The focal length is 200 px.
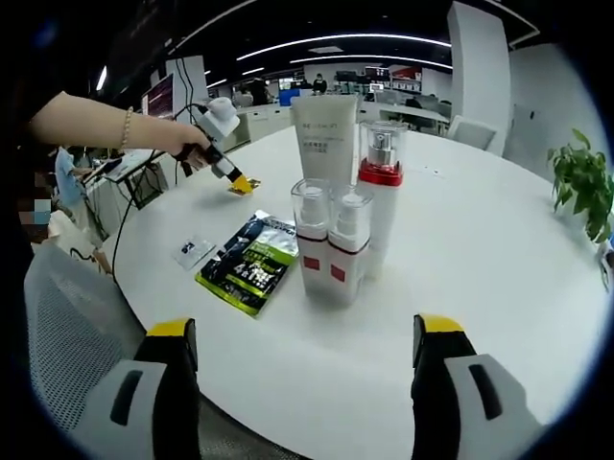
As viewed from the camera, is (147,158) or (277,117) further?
(277,117)

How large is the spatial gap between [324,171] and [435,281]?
18.6 centimetres

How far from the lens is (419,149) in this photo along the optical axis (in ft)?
1.942

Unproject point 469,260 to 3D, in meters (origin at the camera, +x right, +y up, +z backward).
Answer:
(0.239, -0.042, -0.219)

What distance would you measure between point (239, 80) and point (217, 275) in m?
6.376

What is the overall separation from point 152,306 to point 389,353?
299 mm

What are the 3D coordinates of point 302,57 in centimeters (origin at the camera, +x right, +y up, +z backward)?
(-3.5, 491.7, -420.1)

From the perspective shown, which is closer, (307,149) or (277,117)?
(307,149)

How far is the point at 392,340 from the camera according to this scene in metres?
0.163

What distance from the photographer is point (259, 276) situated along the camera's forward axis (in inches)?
9.49

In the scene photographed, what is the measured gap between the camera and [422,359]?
66 mm

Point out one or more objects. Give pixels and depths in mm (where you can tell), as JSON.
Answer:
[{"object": "small white packet", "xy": [194, 252], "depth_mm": 293}, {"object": "potted plant", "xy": [582, 187]}, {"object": "white tube", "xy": [325, 139], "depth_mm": 162}, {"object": "taller red-collared bottle", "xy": [381, 187], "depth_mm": 153}]

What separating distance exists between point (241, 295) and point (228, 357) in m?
0.077

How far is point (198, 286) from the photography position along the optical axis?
0.786ft

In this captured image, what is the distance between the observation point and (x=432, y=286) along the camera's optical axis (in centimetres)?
20.3

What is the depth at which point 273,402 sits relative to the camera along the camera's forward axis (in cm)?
12.8

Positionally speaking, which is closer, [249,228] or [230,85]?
[249,228]

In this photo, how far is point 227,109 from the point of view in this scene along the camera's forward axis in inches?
12.21
